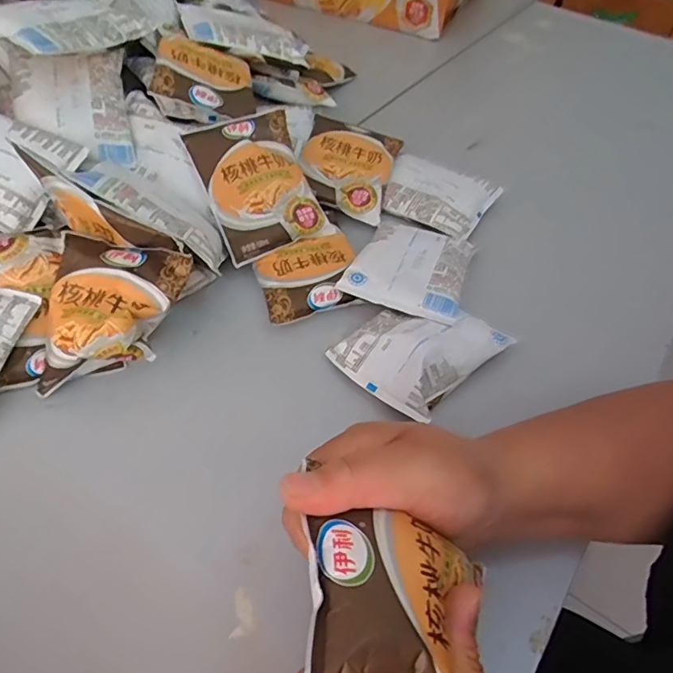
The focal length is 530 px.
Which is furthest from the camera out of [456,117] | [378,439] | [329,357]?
[456,117]

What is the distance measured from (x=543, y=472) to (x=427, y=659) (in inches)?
4.91

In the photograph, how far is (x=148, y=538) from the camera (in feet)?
1.058

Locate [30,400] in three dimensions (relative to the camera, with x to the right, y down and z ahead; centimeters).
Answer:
(-21.9, 4.6, 37.3)

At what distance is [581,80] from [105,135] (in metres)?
0.900

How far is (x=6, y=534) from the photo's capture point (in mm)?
319

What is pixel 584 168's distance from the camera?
53.04 inches

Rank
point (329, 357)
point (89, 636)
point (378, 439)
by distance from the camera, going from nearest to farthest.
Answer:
point (378, 439) → point (89, 636) → point (329, 357)

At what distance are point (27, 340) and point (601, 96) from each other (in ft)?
3.616

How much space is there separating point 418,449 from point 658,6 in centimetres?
143.8

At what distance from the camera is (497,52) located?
923 millimetres

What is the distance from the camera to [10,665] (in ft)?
0.905

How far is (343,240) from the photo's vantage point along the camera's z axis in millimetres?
490

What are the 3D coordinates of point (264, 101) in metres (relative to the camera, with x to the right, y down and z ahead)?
(-0.080, -0.258, 0.595)

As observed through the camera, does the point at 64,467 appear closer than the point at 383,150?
Yes

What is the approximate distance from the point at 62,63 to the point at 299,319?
1.007ft

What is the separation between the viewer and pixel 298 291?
0.441 metres

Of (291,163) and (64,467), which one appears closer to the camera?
(64,467)

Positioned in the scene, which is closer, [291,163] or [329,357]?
[329,357]

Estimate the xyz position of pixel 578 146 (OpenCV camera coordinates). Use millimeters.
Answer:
(553, -433, 1255)

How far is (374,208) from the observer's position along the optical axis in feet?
1.715

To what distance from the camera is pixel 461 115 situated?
113.0 cm

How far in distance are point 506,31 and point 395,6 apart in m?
0.209
